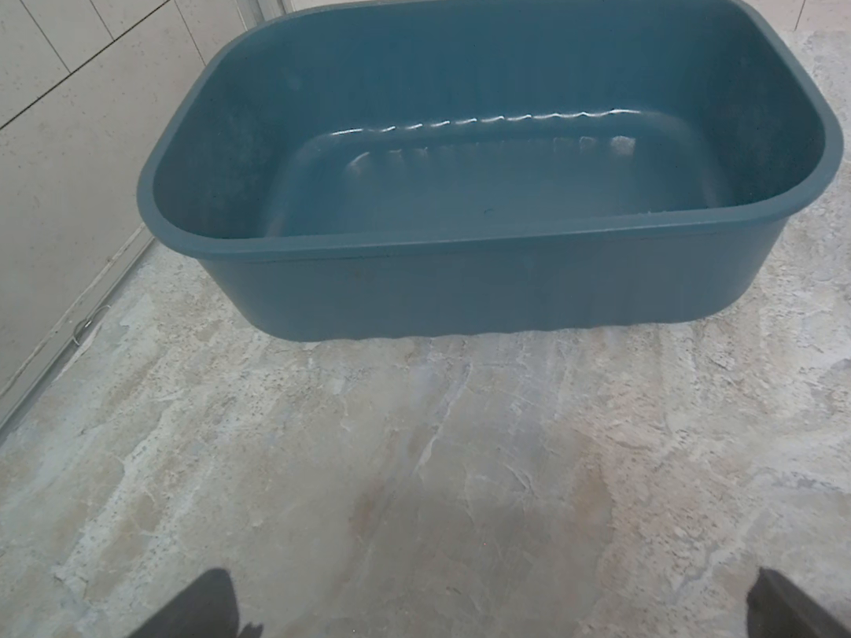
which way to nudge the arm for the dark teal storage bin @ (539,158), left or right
right
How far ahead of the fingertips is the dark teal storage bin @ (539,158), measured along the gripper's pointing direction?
22.0 centimetres
